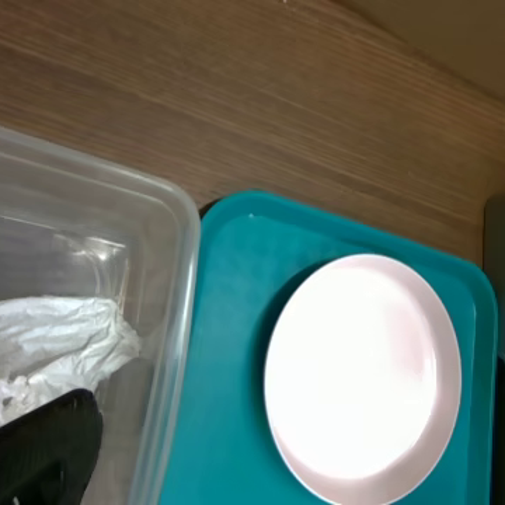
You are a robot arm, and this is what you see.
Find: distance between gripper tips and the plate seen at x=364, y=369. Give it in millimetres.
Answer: 280 millimetres away.
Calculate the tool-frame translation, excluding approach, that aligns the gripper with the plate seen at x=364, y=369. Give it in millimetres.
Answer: The gripper should go 36 millimetres right and 172 millimetres down.
